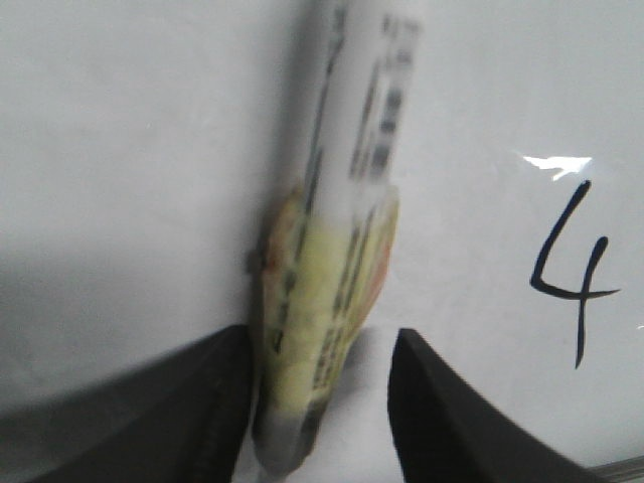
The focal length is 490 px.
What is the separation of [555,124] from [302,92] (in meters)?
0.071

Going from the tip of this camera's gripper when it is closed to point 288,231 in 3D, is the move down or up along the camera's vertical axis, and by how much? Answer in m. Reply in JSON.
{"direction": "up", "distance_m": 0.031}

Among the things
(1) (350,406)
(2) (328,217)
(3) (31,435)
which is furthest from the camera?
(1) (350,406)

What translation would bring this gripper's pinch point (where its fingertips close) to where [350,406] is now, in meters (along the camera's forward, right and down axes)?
(0.029, 0.009, 0.021)

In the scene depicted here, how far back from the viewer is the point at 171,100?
0.336 ft

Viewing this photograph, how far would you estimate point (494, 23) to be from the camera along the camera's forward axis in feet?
0.390

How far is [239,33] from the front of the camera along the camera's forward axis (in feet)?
0.335

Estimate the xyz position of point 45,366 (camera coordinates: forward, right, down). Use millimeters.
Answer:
(114, -63, 33)

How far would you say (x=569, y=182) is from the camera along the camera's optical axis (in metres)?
0.142

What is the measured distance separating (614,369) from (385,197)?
0.118m

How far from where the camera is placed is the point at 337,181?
9.3 cm

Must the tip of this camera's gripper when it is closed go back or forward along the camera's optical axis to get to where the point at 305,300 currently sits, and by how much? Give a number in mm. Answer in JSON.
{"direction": "back", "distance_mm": 18}

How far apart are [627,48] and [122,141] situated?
0.424ft

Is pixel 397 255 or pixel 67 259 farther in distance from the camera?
pixel 397 255

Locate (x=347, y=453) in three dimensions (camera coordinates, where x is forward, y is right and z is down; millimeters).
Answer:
(151, 8, 70)

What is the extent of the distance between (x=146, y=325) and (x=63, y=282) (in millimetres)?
21

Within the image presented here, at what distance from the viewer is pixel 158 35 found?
0.098m

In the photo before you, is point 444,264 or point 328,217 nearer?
point 328,217

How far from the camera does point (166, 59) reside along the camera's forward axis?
99 millimetres

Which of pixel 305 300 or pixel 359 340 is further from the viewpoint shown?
pixel 359 340

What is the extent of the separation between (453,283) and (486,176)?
1.24 inches

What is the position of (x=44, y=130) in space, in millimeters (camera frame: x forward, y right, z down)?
(97, -54, -18)

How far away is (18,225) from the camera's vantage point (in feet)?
0.335

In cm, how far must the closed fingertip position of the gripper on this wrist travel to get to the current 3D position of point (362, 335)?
2.5

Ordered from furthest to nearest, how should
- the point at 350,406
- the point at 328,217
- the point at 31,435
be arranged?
the point at 350,406
the point at 31,435
the point at 328,217

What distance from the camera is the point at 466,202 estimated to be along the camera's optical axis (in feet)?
0.439
